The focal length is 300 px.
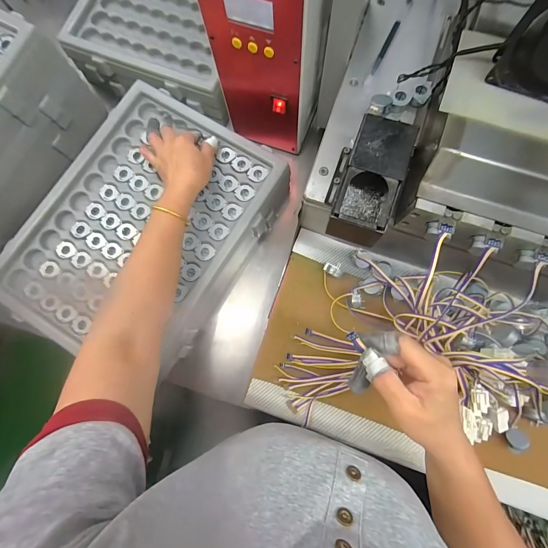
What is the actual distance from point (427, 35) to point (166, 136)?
371 mm

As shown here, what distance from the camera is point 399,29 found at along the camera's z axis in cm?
38.7

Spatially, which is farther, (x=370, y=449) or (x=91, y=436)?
(x=370, y=449)

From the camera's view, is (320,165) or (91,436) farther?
(320,165)

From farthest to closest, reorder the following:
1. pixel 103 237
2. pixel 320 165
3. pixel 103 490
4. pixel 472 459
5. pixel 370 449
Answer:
pixel 103 237 > pixel 370 449 > pixel 320 165 > pixel 472 459 > pixel 103 490

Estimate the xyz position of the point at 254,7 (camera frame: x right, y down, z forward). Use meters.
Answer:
(-0.020, -0.270, 0.306)

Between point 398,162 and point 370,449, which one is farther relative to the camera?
point 370,449

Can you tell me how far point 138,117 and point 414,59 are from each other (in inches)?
16.30

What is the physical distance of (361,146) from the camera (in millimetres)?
291

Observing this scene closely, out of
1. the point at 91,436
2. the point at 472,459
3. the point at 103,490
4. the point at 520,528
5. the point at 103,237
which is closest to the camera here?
the point at 103,490

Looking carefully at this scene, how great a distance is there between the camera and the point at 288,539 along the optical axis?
196 mm

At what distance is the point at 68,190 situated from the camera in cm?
46.9

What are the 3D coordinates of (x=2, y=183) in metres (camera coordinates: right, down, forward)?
(-0.405, -0.135, 0.451)

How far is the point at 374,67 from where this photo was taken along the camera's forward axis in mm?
374

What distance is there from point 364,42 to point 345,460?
0.48 m

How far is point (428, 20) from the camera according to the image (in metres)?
0.39

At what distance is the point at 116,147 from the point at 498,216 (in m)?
0.54

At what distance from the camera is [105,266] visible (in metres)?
0.45

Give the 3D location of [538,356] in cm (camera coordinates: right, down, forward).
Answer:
(33.4, 10.5, 38.1)

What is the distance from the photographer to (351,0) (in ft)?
1.32

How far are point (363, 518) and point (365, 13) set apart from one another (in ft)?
1.82

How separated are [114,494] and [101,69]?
2.049 feet

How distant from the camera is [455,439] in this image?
24.4cm
